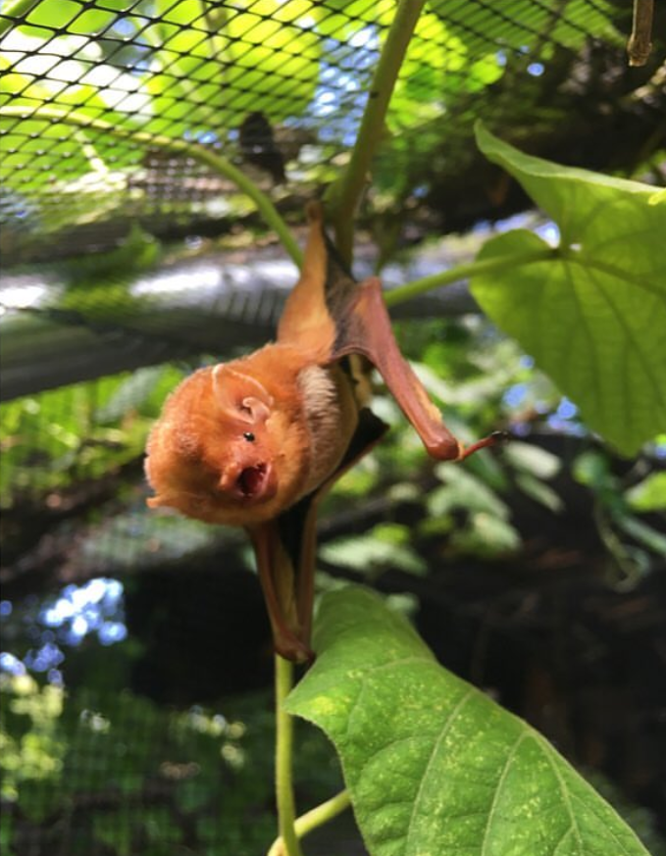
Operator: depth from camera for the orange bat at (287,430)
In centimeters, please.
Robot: 26.6 centimeters.
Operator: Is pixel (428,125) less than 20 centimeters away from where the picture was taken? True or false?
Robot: False.
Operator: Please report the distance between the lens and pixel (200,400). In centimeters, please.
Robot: 26.1 centimeters.
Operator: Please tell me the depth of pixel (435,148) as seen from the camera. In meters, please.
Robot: 0.347 meters.
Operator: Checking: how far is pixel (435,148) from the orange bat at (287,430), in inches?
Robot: 4.5 inches.
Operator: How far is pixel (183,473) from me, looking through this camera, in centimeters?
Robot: 25.5 centimeters.
